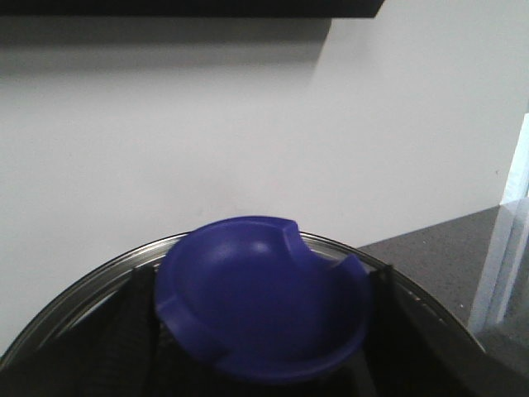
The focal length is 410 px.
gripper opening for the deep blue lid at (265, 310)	5.5 centimeters.
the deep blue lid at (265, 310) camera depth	11.3 centimeters.
